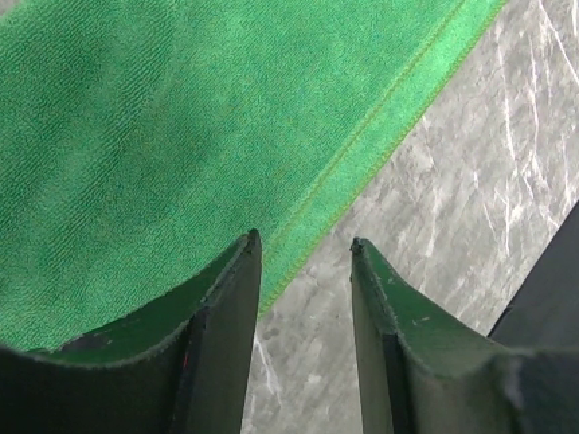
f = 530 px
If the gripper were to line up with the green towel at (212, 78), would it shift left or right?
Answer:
Left
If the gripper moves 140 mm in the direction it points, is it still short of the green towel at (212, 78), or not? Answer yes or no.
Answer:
No
